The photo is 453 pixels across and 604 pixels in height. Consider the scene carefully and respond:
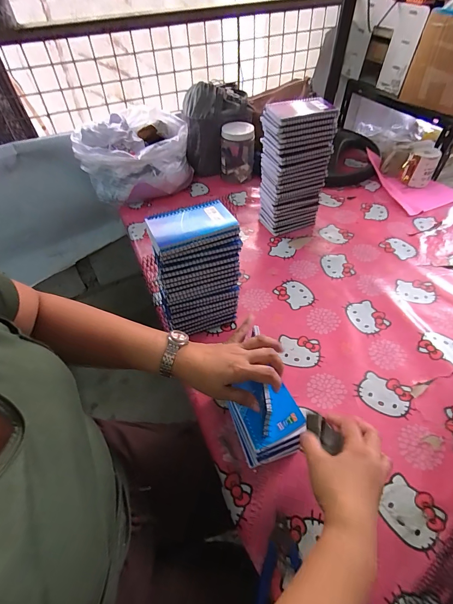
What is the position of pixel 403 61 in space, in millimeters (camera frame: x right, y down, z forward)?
(545, -744, 966)

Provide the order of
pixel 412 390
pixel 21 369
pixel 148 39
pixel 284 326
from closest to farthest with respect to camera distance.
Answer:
1. pixel 21 369
2. pixel 412 390
3. pixel 284 326
4. pixel 148 39

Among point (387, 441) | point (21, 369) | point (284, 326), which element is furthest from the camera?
point (284, 326)

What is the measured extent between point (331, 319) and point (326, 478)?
0.361 metres

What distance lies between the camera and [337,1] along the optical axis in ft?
3.254

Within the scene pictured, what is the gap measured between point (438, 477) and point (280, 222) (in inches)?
23.59

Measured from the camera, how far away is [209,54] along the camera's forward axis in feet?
3.127

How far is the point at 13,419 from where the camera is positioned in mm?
236

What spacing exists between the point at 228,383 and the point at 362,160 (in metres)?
1.028

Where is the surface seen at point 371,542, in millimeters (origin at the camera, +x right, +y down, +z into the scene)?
(138, 229, 305)

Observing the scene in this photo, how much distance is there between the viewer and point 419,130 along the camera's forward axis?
140.3 cm

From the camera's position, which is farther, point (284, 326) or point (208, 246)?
point (284, 326)

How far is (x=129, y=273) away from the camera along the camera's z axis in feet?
4.166

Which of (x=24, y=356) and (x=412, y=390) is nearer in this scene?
(x=24, y=356)

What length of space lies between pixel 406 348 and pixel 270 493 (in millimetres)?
364

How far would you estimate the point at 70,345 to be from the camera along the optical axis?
0.410 meters

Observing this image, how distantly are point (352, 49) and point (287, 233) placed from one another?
2.590ft

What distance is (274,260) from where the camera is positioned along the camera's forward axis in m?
0.774

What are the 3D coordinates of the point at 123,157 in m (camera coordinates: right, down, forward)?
(-0.276, -0.386, 0.829)

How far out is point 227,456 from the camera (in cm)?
47.8

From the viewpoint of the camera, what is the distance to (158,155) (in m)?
0.865

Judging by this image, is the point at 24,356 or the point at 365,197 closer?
the point at 24,356

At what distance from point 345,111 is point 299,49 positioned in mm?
289
